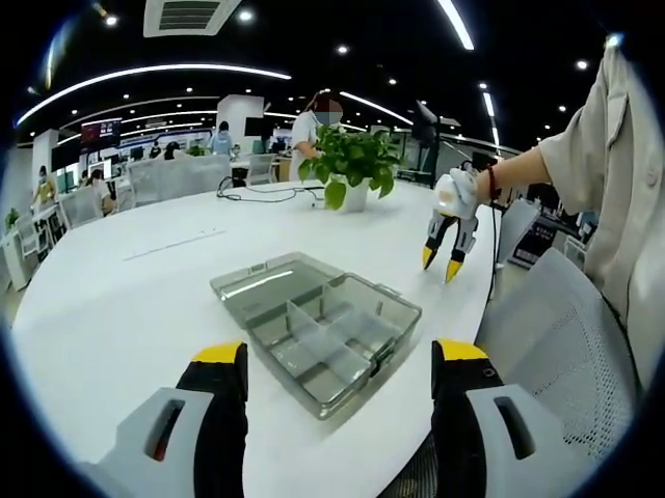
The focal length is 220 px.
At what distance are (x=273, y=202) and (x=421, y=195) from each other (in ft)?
3.26

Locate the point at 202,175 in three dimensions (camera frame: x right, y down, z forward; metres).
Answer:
(-0.716, -0.384, 0.951)

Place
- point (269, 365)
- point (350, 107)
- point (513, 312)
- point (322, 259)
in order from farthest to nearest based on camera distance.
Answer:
point (350, 107) > point (322, 259) > point (513, 312) > point (269, 365)

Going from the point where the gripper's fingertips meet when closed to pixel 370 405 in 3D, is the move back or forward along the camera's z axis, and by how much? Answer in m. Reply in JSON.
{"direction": "forward", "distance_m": 0.052}

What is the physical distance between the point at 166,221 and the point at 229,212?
0.23m

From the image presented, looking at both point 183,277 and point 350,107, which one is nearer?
point 183,277

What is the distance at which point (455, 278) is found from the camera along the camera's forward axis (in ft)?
1.31

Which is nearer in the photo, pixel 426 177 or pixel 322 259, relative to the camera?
pixel 322 259

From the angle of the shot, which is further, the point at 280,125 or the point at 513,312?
the point at 280,125

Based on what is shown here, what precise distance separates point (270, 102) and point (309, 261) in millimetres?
6102

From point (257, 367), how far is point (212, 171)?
1.13m

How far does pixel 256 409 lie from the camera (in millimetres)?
150

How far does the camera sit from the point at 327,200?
69.5 cm

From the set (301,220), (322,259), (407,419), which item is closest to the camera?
(407,419)

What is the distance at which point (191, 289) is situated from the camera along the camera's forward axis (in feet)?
0.95

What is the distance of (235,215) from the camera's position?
0.64m

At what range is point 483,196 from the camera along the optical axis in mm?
316

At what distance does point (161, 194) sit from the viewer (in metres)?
0.79

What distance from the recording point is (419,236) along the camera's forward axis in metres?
0.61

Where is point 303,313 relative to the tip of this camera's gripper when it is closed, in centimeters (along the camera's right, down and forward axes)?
(-3.7, 0.6, 9.3)

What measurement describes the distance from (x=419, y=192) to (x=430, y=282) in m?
1.25

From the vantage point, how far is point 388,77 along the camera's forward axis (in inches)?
132.86

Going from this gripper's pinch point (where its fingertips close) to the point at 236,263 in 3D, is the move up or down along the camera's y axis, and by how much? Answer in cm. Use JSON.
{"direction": "up", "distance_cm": 3.1}

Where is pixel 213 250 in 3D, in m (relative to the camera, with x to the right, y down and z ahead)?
(-0.265, 0.005, 0.415)

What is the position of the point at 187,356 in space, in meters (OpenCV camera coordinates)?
(-0.170, 0.123, 0.183)

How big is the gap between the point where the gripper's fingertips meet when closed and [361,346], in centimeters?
13.6

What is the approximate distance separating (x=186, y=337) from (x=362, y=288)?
23.9 centimetres
